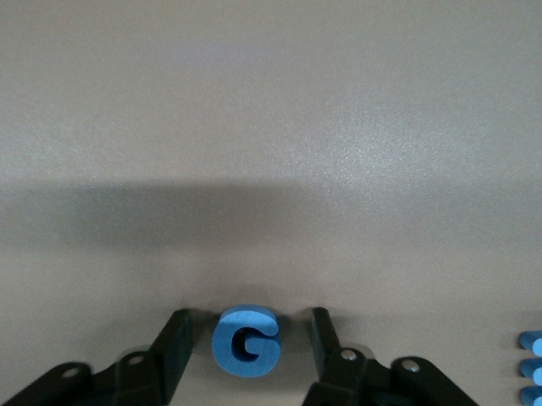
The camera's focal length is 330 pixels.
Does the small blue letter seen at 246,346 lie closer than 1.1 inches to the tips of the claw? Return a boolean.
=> true
